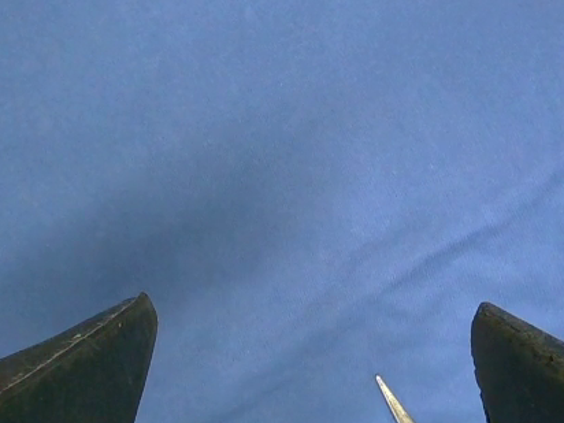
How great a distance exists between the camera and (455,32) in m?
0.229

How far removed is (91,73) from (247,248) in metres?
0.096

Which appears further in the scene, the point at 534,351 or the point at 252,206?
the point at 252,206

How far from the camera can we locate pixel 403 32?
0.228 metres

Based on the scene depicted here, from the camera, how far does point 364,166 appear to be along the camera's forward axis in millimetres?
236

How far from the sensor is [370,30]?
227mm

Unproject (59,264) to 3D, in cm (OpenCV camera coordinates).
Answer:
(-9.5, 2.3, 23.6)

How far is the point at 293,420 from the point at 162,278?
0.093 metres

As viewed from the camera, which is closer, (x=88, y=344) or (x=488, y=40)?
(x=88, y=344)

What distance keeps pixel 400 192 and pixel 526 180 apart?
5.9cm

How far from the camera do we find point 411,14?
0.744 ft

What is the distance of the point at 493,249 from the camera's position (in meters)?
0.245

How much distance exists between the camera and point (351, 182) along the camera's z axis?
0.237 metres

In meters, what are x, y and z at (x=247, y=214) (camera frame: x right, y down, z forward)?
(-0.015, 0.001, 0.236)

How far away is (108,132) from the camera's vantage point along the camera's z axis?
22.8cm

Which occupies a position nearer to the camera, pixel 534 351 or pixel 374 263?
pixel 534 351

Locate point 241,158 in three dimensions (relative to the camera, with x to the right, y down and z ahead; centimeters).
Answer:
(-1.7, -2.2, 23.3)

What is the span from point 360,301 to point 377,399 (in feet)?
0.168

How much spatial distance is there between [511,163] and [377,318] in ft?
0.306

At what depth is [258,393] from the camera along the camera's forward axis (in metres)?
0.249
